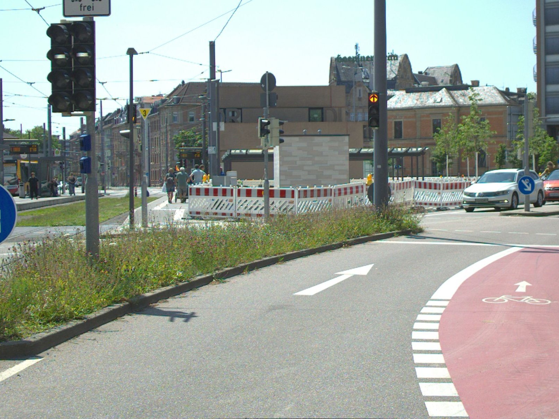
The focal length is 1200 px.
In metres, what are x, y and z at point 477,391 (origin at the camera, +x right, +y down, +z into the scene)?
(1.41, 1.29, 8.51)

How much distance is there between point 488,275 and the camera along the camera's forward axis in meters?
17.8

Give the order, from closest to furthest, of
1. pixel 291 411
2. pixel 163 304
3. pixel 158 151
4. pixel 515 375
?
pixel 291 411 → pixel 515 375 → pixel 163 304 → pixel 158 151

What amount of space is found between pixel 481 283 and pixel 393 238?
29.7 feet

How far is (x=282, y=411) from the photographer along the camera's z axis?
7.79 m

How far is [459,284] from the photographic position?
16602 millimetres

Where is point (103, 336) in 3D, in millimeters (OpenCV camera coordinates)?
(-1631, 1170, 11118)

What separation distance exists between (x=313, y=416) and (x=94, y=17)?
8021 mm

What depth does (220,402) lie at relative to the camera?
820 centimetres

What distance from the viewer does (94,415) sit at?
302 inches

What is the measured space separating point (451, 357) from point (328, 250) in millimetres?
11646

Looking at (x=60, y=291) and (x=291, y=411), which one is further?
(x=60, y=291)

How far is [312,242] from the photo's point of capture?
70.0ft

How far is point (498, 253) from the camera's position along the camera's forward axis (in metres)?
22.3

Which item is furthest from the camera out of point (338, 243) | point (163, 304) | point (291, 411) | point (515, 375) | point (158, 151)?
point (158, 151)

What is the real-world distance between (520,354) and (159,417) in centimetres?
386

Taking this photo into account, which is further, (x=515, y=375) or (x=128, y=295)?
(x=128, y=295)

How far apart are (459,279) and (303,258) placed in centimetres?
380

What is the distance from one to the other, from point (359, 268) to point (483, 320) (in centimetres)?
639

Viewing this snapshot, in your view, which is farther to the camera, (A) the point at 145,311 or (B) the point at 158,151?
(B) the point at 158,151

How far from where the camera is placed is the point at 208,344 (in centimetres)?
1059

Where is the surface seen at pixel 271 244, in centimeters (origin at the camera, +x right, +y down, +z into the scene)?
(-12, 56, 1918)

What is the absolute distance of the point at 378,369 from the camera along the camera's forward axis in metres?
9.49
